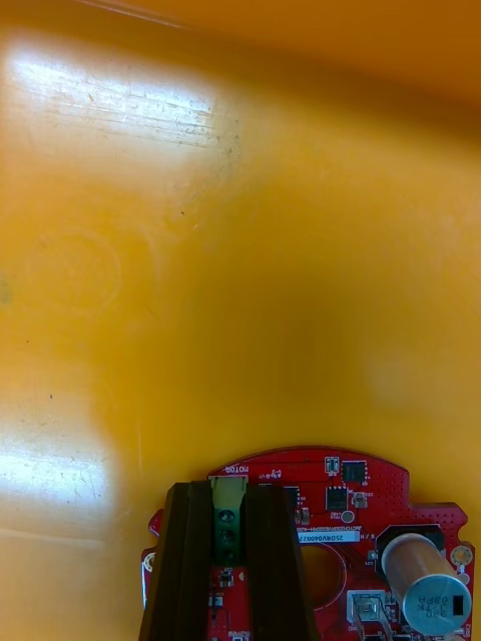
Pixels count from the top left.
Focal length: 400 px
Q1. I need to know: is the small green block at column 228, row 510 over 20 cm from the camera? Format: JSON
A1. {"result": false}

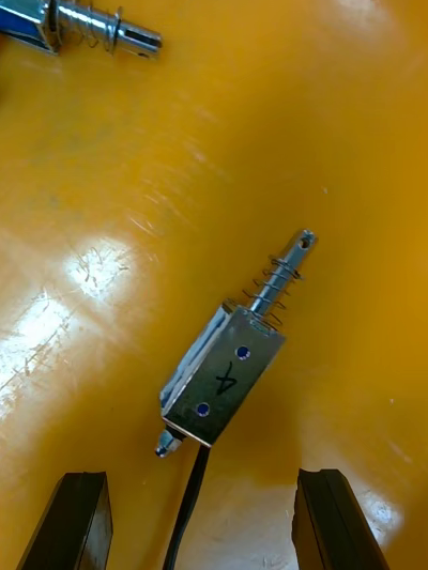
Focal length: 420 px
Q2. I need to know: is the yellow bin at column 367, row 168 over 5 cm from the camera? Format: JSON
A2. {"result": true}

